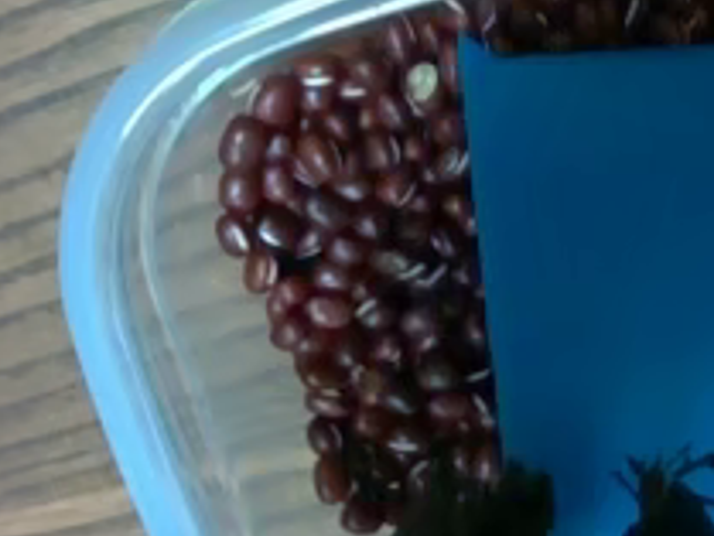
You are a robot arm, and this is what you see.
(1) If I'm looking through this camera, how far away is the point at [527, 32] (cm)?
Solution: 16.5 cm
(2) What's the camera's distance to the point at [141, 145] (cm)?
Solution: 14.7 cm
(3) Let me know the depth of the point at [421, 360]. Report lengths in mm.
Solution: 190 mm
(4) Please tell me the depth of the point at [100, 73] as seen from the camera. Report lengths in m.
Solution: 0.222 m
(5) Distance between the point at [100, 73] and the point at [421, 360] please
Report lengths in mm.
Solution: 85 mm
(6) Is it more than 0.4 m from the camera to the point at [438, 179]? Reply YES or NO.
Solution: NO
